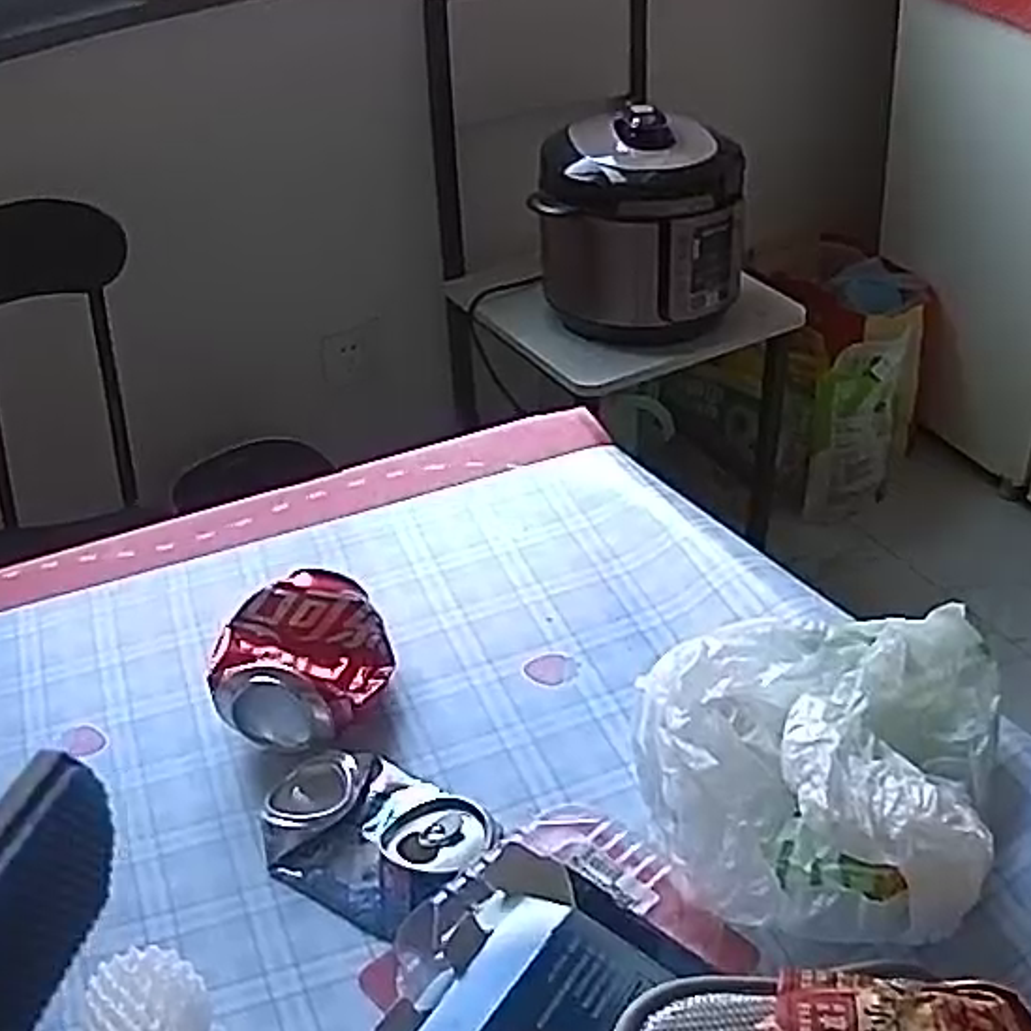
Suppose the black chair near (29,252) stays put and the rice cooker near (641,216) gets nudged away from it. Seen from the camera, does the rice cooker near (641,216) slide left or right?
Answer:
right
If a robot cleared objects in order of distance from the camera, nearest first, would the rice cooker near (641,216) be cleared before the crushed red can near (303,680)?
Answer:
no
Does moving the rice cooker near (641,216) rightward, as the camera sees it, eat into the gap between it and the black chair near (29,252)?
Answer:
no
Would recording the width of the rice cooker near (641,216) in place of the width of the crushed red can near (303,680) overestimate or underestimate the true width of the crushed red can near (303,680)?
Answer:
overestimate
If they were exactly equal in size, which would fill more of the frame: the flattened can near (391,829) or the rice cooker near (641,216)?
Answer:
the flattened can
Would a gripper nudging the white plastic bag near (815,770) straight to the image's vertical midline push it right or left?
Answer:
left
